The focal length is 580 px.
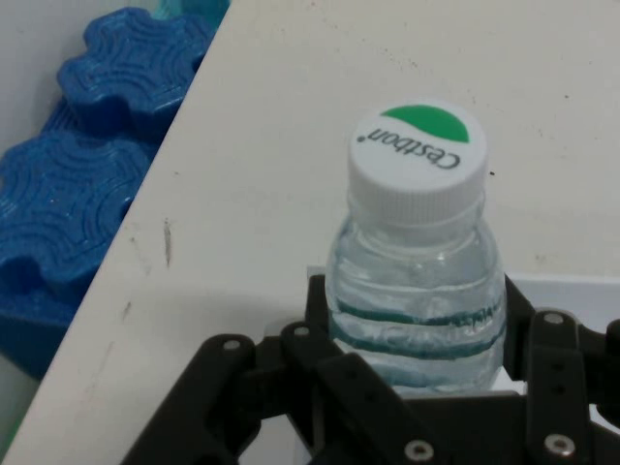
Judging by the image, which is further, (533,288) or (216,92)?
(216,92)

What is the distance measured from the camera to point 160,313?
1.063 feet

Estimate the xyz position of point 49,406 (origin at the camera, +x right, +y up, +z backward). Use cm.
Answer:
(-13.1, -8.8, -29.7)

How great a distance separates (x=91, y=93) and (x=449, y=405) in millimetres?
422

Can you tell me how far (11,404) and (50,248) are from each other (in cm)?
22.6

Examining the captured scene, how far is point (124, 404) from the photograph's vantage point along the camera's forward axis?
0.296 meters

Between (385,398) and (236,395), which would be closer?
(385,398)

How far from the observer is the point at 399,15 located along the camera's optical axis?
18.55 inches

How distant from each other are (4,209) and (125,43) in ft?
0.579

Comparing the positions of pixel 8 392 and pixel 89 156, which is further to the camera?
pixel 8 392

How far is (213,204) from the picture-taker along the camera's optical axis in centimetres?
36.6

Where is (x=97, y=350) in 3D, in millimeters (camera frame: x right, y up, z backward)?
(-113, -63, -313)

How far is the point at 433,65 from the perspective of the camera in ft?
1.426

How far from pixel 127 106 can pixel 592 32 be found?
0.361 meters

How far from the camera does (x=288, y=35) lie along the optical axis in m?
0.460

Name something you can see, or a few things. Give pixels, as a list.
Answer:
- bottle (417,301)

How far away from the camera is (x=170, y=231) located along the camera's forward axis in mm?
355

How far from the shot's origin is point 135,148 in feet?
1.401
